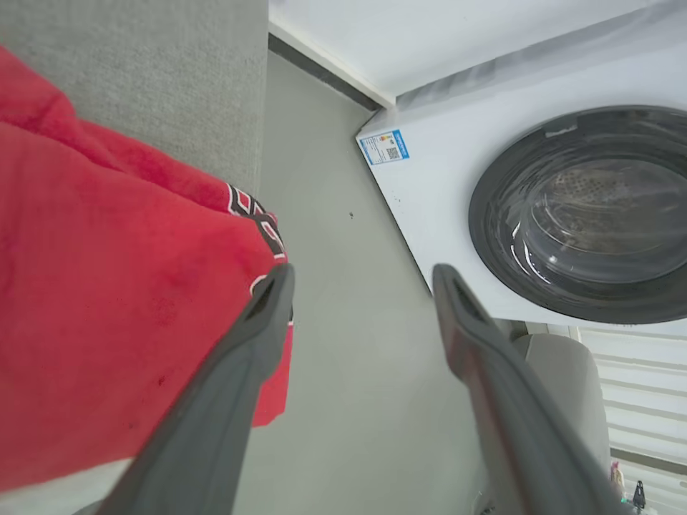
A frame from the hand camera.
depth to pixel (669, 48): 36.9 centimetres
camera depth of pixel (459, 301): 8.6 centimetres
pixel (524, 476) to pixel (459, 301) dist: 4.0 centimetres
pixel (524, 476) distance from lens: 5.5 centimetres
depth to pixel (487, 397): 6.8 centimetres
pixel (487, 397)–pixel (669, 48) distance: 53.7 centimetres
